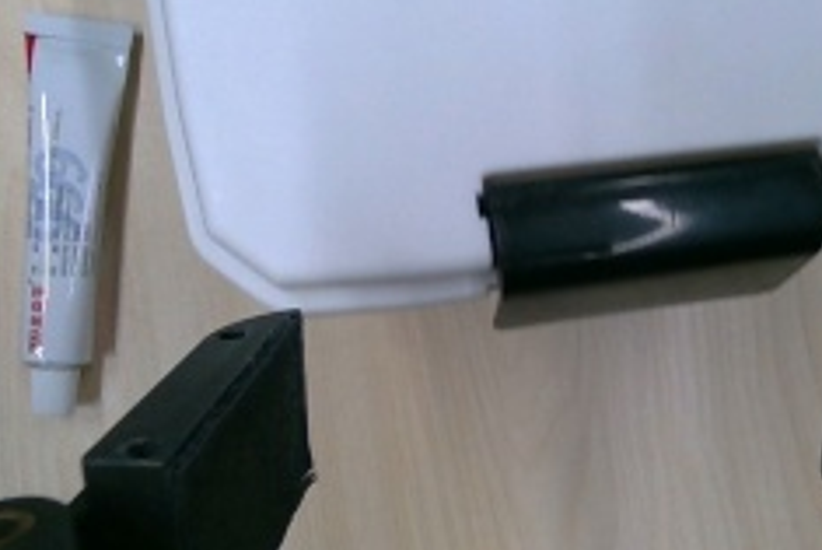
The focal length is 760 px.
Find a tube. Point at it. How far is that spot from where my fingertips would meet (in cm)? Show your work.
Where the fingertips would meet: at (552, 345), depth ~ 11.2 cm
Tube: at (71, 215), depth ~ 25.0 cm
Forward = object depth - fingertip depth = 25.0 - 11.2 = 13.8 cm
Right of the fingertips ~ -14.8 cm
Down from the fingertips ~ -3.5 cm
Total distance = sqrt(forward**2 + right**2 + down**2) = sqrt(13.8**2 + (-14.8)**2 + (-3.5)**2) = 20.5 cm
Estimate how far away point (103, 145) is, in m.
0.257
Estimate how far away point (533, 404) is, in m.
0.293
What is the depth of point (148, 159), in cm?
26.9
